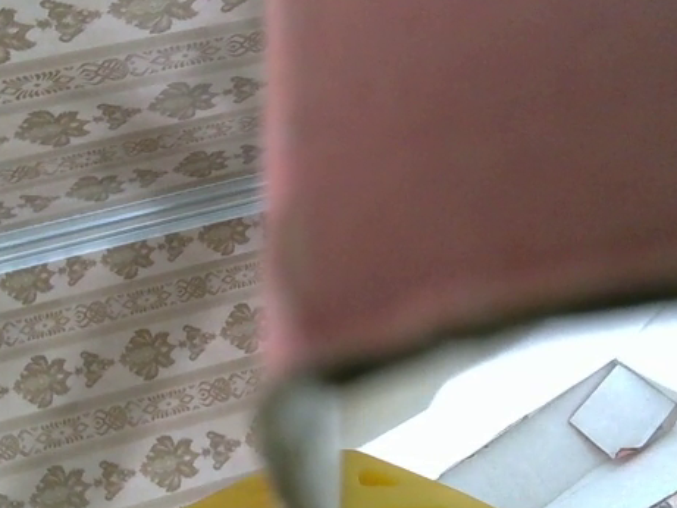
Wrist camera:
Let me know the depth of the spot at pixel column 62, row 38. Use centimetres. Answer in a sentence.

In camera coordinates, the spot at pixel column 62, row 38 has a depth of 46.5 cm.

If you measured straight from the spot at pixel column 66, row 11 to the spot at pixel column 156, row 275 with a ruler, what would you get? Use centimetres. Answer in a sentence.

Between the spot at pixel column 66, row 11 and the spot at pixel column 156, row 275, the distance is 40.1 cm.

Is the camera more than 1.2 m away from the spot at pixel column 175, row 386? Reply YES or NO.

NO

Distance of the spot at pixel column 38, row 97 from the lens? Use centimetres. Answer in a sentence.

Seen from the camera, the spot at pixel column 38, row 97 lies at a depth of 52.3 cm.

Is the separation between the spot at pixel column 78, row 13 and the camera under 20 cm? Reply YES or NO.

NO

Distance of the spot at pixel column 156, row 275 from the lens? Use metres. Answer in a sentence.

Along the camera's viewing axis, the spot at pixel column 156, row 275 is 0.775 m out.

